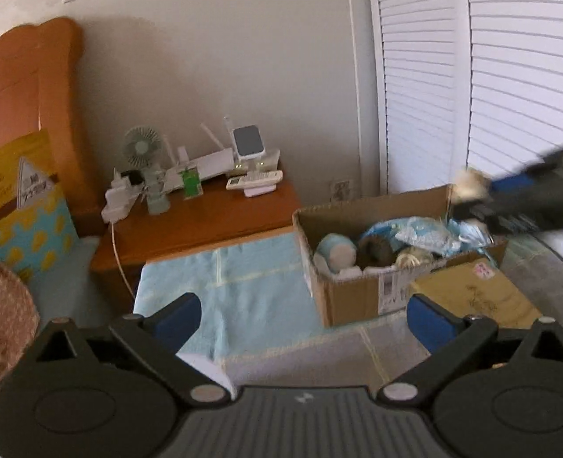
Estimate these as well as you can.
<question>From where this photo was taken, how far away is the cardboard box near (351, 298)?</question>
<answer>It's roughly 0.306 m from the lens.</answer>
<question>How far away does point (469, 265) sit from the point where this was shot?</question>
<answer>Looks like 0.286 m.</answer>
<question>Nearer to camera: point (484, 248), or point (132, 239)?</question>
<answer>Point (484, 248) is closest.</answer>
